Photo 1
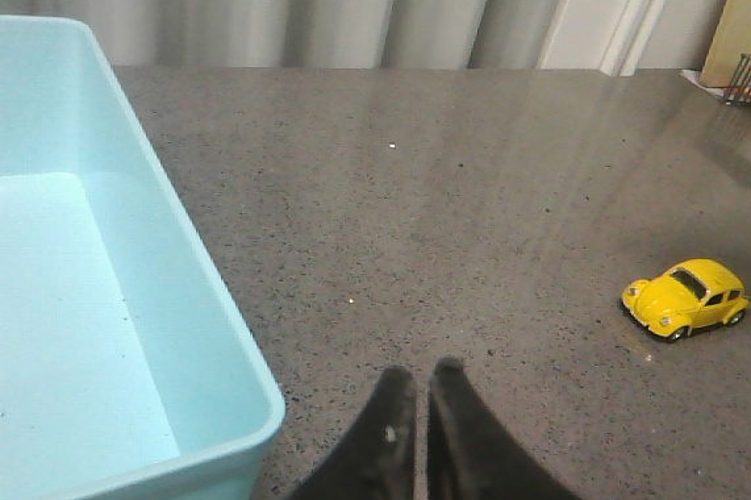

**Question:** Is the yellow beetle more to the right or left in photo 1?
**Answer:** right

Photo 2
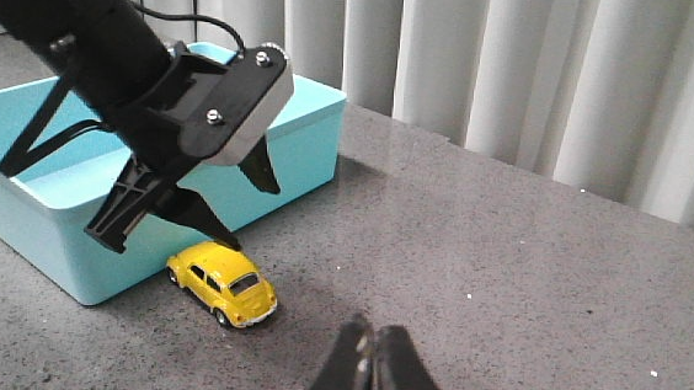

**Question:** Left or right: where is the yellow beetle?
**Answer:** left

